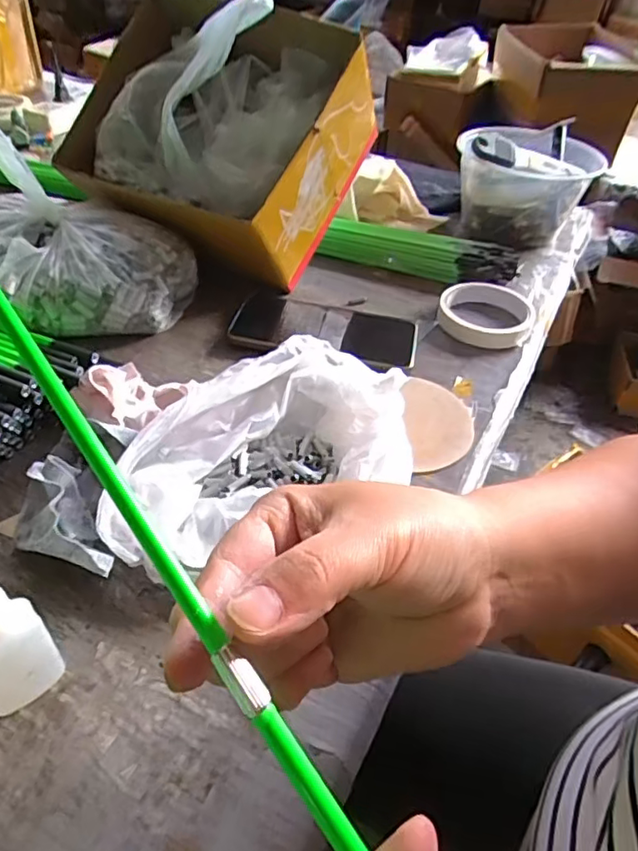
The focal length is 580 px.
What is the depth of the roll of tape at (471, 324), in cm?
55.5
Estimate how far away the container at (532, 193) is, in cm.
69.1
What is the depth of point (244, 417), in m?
0.348
